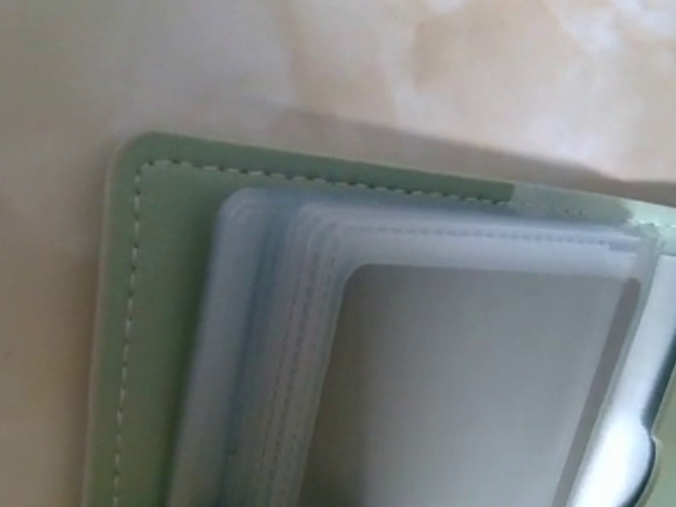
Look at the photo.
What is the distance between point x=618, y=461 and point x=87, y=458, measured point to point?
[A] 10.1 cm
[B] 48.5 cm
[C] 22.1 cm
[D] 106.3 cm
=> A
What is the depth value of point x=337, y=79?
[A] 8.8 cm
[B] 17.8 cm
[C] 74.0 cm
[D] 36.3 cm
=> A
need distance point x=128, y=361 to point x=337, y=79
[A] 1.1 cm
[B] 1.8 cm
[C] 2.8 cm
[D] 4.5 cm
=> D
Camera distance of point x=263, y=241?
[A] 8.3 cm
[B] 16.8 cm
=> A
